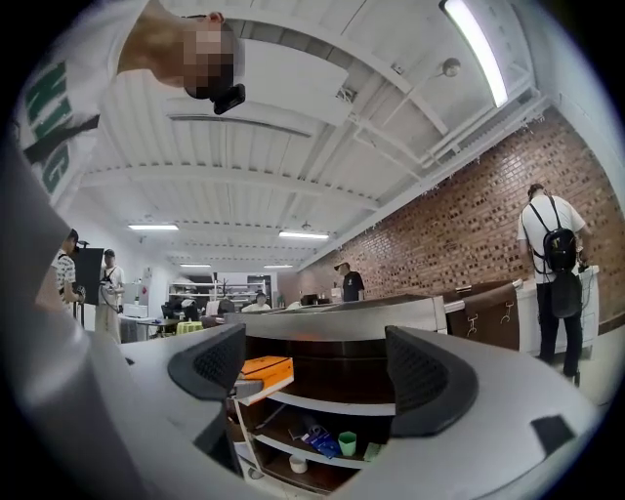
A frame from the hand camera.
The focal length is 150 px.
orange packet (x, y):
266,369
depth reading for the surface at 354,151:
178 centimeters
